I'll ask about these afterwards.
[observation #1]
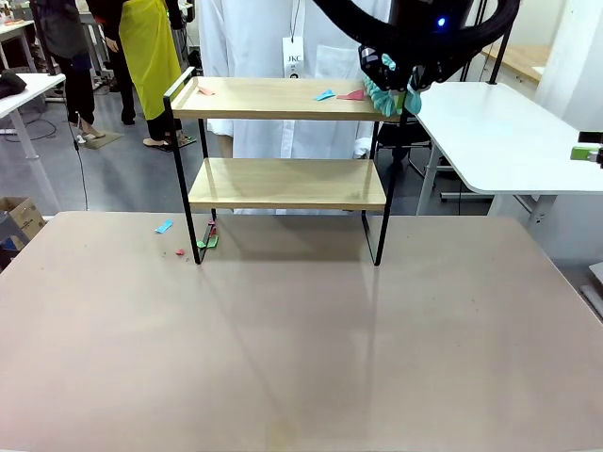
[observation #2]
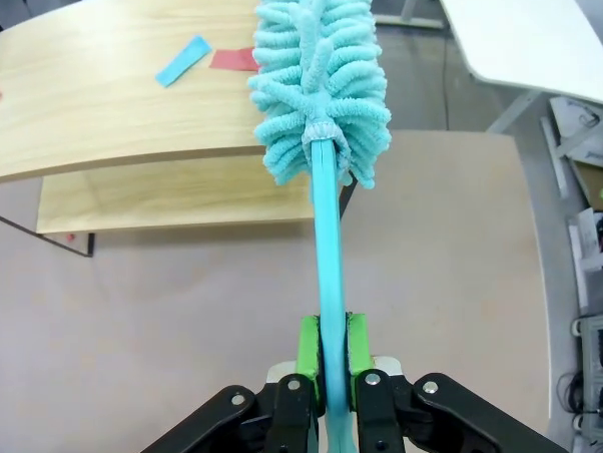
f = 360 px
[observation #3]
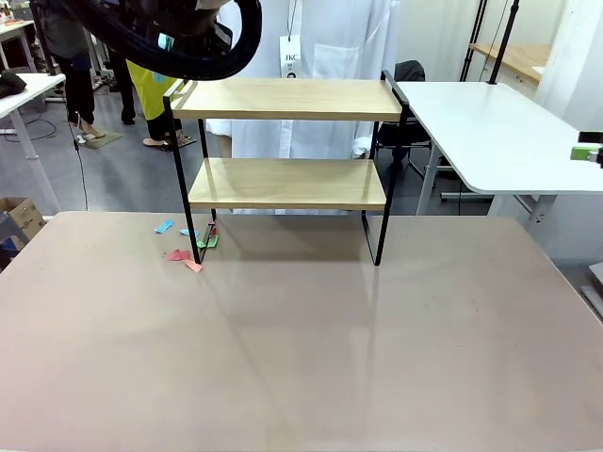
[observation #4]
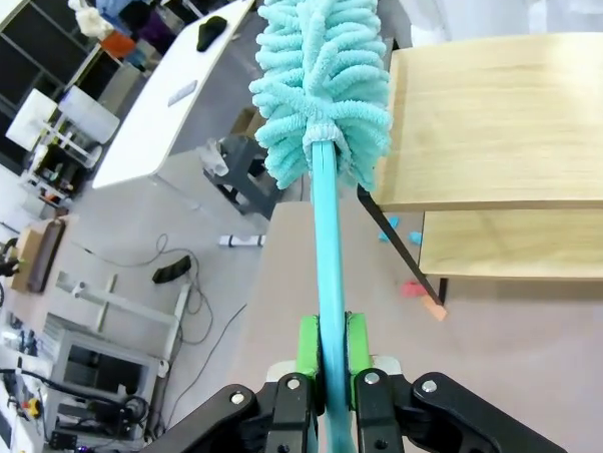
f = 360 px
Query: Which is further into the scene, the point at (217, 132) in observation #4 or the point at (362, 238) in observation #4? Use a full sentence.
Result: When the point at (217, 132) in observation #4 and the point at (362, 238) in observation #4 are compared by camera distance, the farther is the point at (217, 132) in observation #4.
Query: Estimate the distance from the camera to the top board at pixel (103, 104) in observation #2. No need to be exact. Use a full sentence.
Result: Measured from the camera, the top board at pixel (103, 104) in observation #2 is 241 millimeters away.
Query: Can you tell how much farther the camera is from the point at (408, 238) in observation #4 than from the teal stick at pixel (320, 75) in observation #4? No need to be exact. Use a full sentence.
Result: The distance from the camera to the point at (408, 238) in observation #4 exceeds that to the teal stick at pixel (320, 75) in observation #4 by 503 millimeters.
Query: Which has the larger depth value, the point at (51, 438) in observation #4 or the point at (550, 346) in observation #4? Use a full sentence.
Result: Checking the point at (51, 438) in observation #4 against the point at (550, 346) in observation #4, the farther from the camera turns out to be the point at (51, 438) in observation #4.
